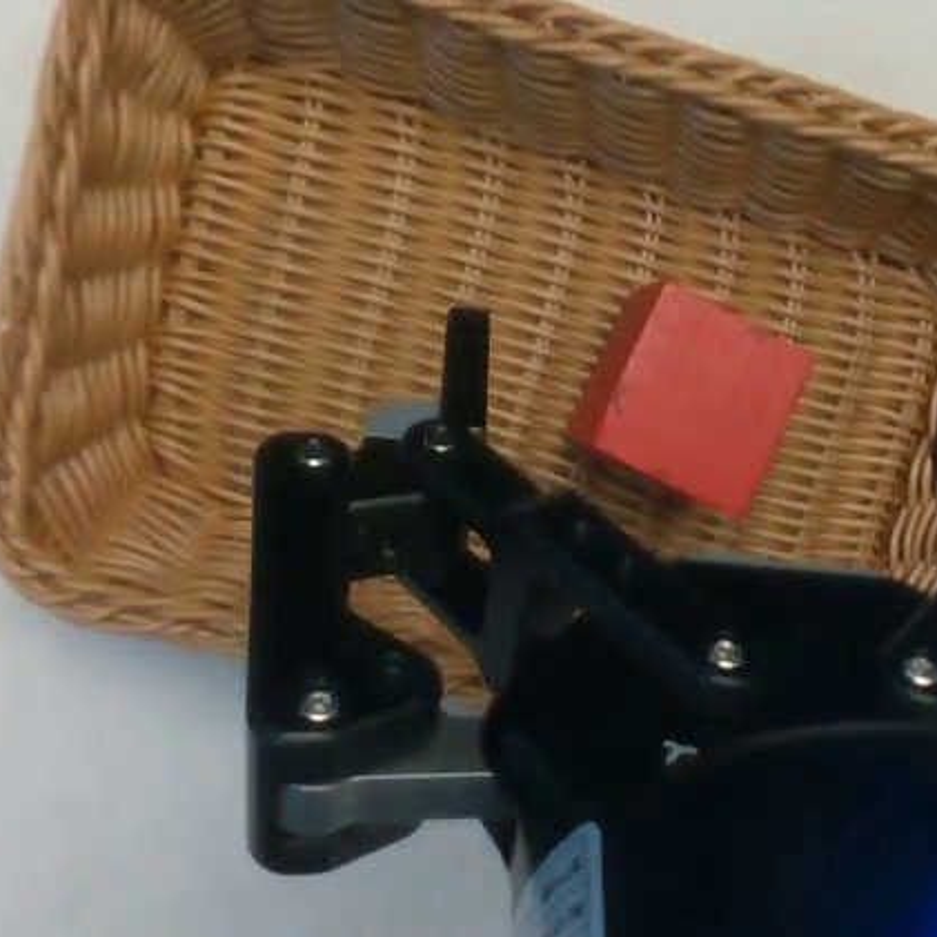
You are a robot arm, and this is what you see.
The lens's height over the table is 43 centimeters.
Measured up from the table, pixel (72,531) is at 4 centimeters.
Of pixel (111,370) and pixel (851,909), pixel (851,909) is higher.
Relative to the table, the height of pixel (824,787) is 33 centimeters.
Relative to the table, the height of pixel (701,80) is 6 centimeters.
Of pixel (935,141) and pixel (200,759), pixel (935,141) is higher.
